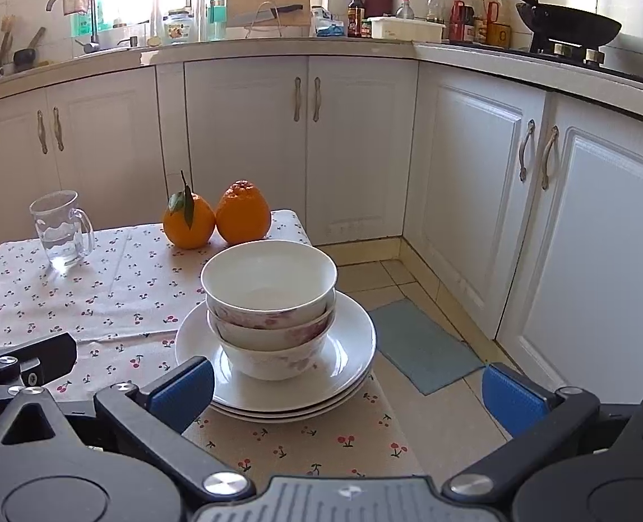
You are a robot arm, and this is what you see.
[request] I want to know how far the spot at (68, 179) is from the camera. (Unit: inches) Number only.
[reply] 45.8
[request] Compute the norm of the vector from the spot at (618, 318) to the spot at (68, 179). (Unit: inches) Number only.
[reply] 60.2
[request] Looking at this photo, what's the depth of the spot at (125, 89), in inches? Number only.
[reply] 42.7
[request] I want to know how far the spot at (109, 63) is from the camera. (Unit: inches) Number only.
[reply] 39.4
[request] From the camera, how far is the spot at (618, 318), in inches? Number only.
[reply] 25.2
